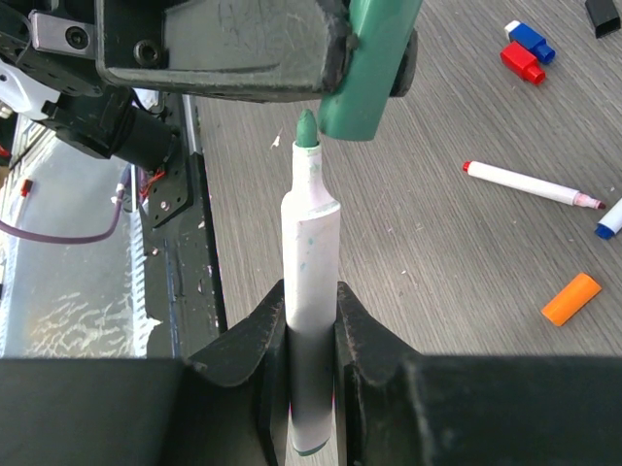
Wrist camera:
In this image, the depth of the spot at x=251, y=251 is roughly thirty-nine centimetres.
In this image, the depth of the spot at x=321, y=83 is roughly seven centimetres.
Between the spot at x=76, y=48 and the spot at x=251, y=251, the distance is twenty-eight centimetres.
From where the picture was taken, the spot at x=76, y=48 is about twelve centimetres away.
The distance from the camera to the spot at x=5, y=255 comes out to seventy-eight centimetres.
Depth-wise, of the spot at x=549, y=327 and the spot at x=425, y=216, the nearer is the spot at x=549, y=327.
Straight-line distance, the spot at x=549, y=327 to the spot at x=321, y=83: twenty-two centimetres.
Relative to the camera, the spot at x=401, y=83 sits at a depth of eight centimetres.
